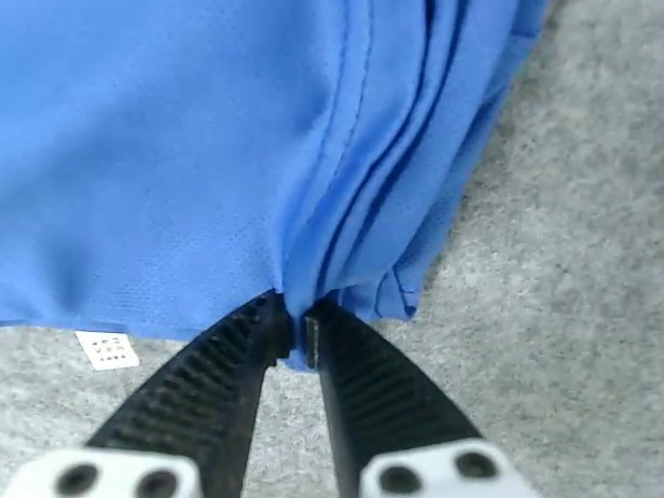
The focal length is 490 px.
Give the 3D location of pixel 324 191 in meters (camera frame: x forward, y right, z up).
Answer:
(0.130, -0.002, 0.015)

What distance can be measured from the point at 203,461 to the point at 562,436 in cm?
15.2

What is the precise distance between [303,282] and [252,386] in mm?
36

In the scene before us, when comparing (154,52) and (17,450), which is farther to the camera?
(17,450)

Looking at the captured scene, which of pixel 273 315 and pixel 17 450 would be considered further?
pixel 17 450

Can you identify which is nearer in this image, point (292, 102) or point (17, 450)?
point (292, 102)

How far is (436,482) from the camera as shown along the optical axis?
7.3 centimetres

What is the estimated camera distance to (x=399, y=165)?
0.409 ft

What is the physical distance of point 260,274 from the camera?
153 millimetres

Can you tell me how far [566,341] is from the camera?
0.160m

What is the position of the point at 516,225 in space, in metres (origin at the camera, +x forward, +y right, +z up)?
(0.142, 0.053, 0.007)

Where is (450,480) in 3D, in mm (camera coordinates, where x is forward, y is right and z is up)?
(73, 17, -34)

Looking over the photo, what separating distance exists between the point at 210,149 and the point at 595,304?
0.124 m

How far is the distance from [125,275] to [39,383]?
0.241 feet

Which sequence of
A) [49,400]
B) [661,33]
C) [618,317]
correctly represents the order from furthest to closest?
[49,400] > [618,317] > [661,33]

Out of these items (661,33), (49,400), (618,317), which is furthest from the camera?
(49,400)

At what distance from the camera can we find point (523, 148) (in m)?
0.129

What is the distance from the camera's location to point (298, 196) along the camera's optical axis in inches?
5.37

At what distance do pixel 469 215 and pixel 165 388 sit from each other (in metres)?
0.093

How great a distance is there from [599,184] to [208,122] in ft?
0.348

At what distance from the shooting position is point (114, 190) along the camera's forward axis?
14.4 centimetres

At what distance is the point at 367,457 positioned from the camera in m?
0.082

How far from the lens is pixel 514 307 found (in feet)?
0.511
